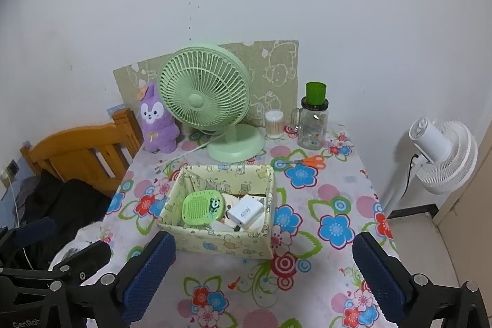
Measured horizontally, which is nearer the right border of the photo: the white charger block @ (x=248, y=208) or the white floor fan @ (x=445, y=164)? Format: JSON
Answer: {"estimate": "the white floor fan"}
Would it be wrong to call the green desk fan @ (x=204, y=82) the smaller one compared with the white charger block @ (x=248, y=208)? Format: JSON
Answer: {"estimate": "yes"}
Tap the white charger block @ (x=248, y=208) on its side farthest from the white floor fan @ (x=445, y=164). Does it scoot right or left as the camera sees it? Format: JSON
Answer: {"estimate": "right"}
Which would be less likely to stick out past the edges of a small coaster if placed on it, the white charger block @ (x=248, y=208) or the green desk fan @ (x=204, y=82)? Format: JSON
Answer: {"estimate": "the white charger block"}
